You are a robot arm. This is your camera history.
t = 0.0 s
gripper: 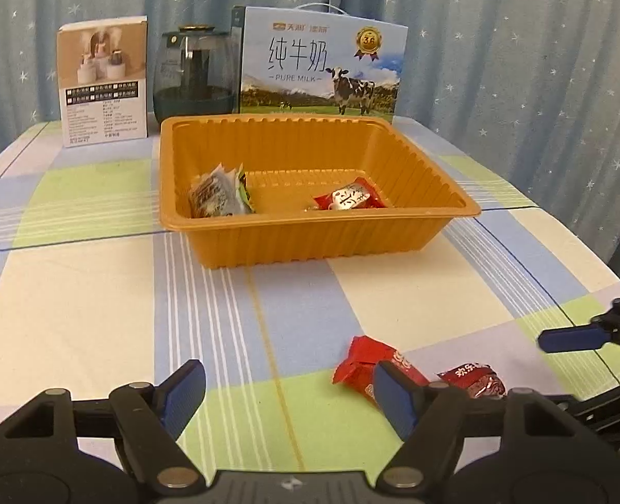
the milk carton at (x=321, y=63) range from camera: 22.1 inches
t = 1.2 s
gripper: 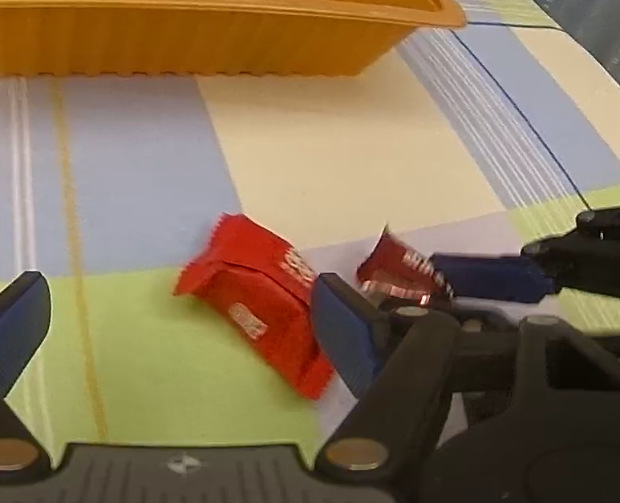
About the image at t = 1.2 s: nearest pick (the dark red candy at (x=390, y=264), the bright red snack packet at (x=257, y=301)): The bright red snack packet
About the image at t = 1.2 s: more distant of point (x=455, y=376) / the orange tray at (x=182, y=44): The orange tray at (x=182, y=44)
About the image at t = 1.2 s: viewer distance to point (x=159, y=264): 8.7 inches
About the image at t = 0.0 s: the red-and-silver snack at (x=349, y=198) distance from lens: 14.9 inches
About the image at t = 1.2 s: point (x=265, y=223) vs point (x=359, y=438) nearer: Point (x=359, y=438)
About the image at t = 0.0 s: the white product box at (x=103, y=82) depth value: 18.1 inches
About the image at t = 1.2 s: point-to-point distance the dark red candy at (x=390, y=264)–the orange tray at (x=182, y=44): 5.4 inches
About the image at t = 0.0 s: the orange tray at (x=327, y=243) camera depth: 12.7 inches
